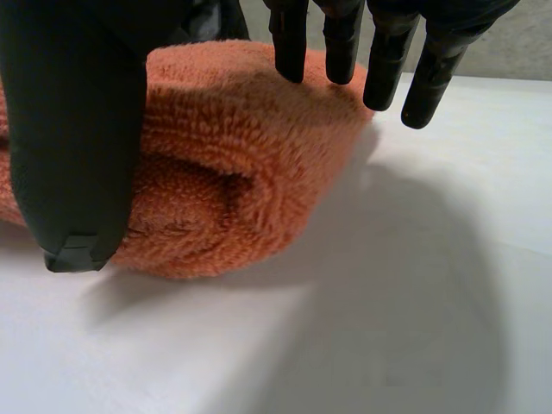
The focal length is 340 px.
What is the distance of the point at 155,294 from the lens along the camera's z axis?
0.144 m

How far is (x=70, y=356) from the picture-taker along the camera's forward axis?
12.8 centimetres

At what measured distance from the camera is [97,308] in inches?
5.67

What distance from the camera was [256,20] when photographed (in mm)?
738

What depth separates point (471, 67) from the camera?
0.555 meters

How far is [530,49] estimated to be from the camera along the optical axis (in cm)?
50.7

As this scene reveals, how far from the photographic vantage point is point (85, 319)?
0.461 feet

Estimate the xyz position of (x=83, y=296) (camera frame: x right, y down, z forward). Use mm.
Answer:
(-85, 41, 151)

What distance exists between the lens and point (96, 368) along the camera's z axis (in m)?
0.122

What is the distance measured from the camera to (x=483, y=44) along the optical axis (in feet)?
1.755
